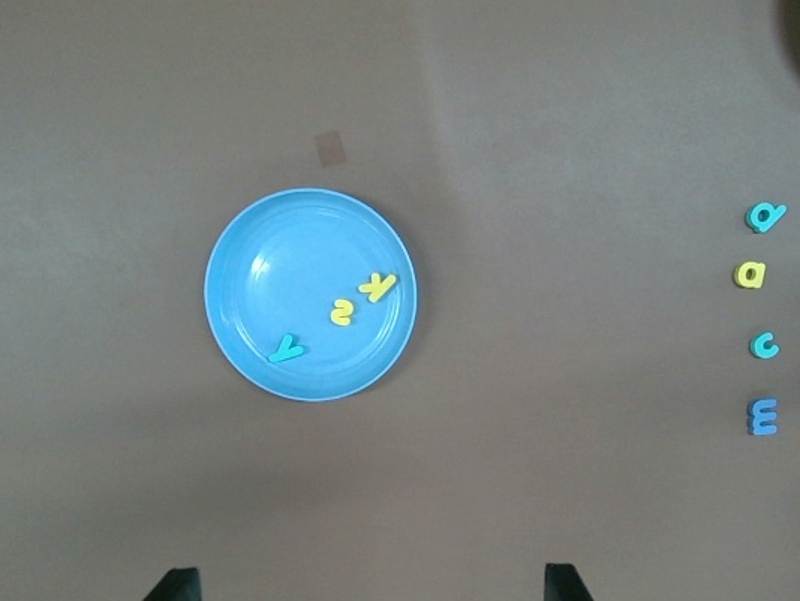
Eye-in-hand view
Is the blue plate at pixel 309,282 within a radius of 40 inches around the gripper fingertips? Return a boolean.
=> true
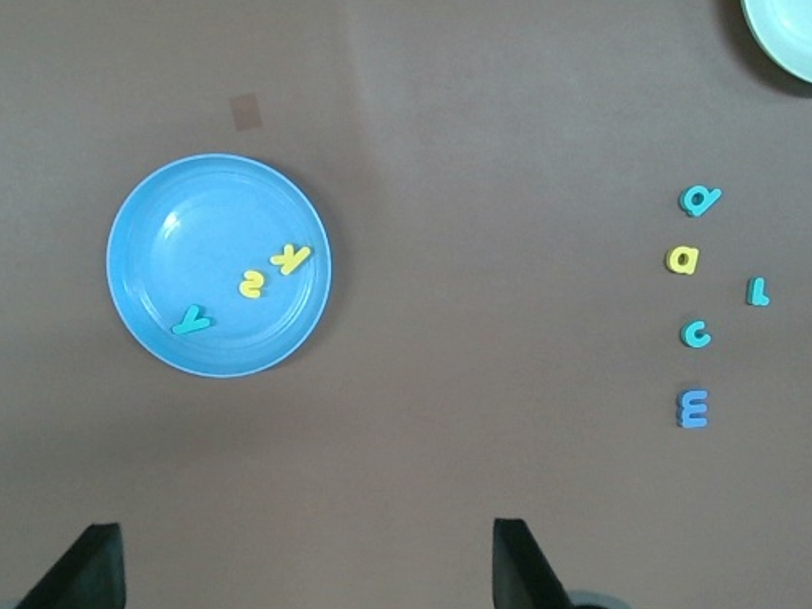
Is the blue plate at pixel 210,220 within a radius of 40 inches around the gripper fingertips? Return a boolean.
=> true
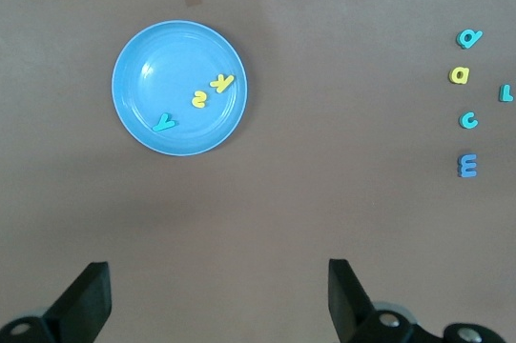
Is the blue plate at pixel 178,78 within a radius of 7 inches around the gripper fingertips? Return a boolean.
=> false
